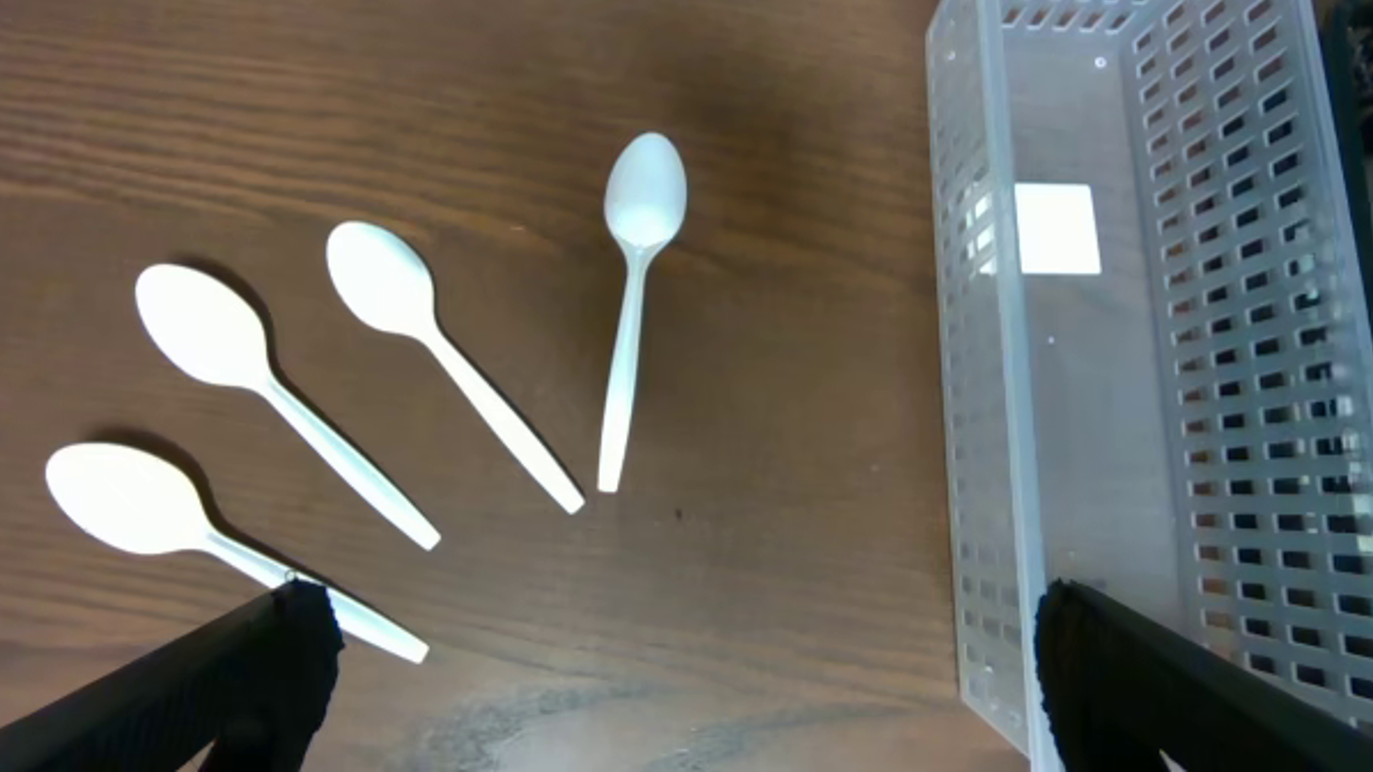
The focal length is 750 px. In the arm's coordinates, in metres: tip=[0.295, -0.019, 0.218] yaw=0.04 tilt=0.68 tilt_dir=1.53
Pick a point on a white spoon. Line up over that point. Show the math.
White spoon: pixel (200, 322)
Where the gripper would land: (639, 555)
Offset right in the image ≈ -0.191 m
Offset up in the image ≈ 0.097 m
Image right, in the arm's axes = (cos(yaw), sin(yaw)) = (cos(0.04), sin(0.04)) = (0.999, 0.040)
Image up, in the arm's axes = (-sin(yaw), cos(yaw)) = (-0.040, 0.999)
Move = offset right × image right + offset up × image up = -0.191 × (0.999, 0.040) + 0.097 × (-0.040, 0.999) = (-0.195, 0.089) m
Target = tip + move = (0.295, -0.019) + (-0.195, 0.089) = (0.100, 0.070) m
Length of the move = √((-0.195)² + 0.089²) = 0.214 m
Lined up to begin with (within 0.02 m)? 0.214 ≥ 0.02, so no
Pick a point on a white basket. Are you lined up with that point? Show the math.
White basket: pixel (1169, 458)
Where the gripper would land: (639, 555)
Offset right in the image ≈ 0.239 m
Offset up in the image ≈ 0.043 m
Image right, in the arm's axes = (cos(yaw), sin(yaw)) = (cos(0.04), sin(0.04)) = (0.999, 0.040)
Image up, in the arm's axes = (-sin(yaw), cos(yaw)) = (-0.040, 0.999)
Move = offset right × image right + offset up × image up = 0.239 × (0.999, 0.040) + 0.043 × (-0.040, 0.999) = (0.237, 0.053) m
Target = tip + move = (0.295, -0.019) + (0.237, 0.053) = (0.532, 0.034) m
Length of the move = √(0.237² + 0.053²) = 0.243 m
Lined up (within 0.02 m)? 0.243 ≥ 0.02, so no
